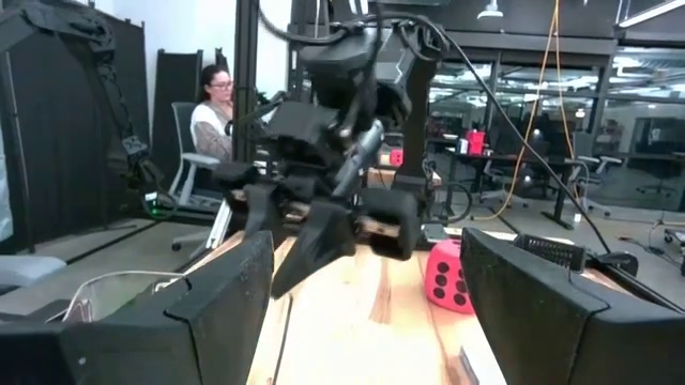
Q1. At what distance from the camera does the surface at <375, 125> appear? Tell me briefly.
A1. The depth is 0.35m.

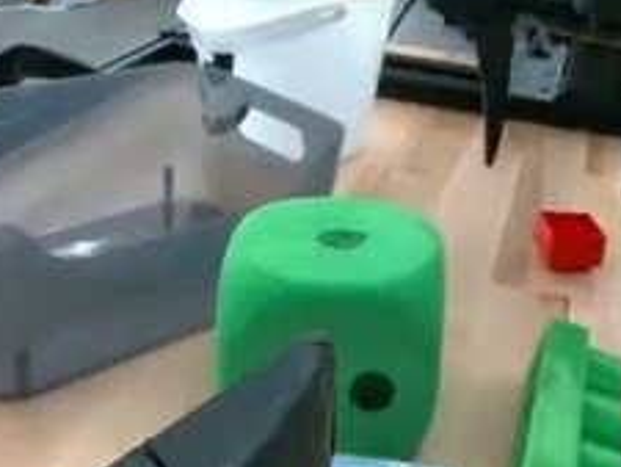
Q2. At what distance from the camera does the surface at <558, 399> appear? Tell me briefly.
A2. The depth is 0.32m.

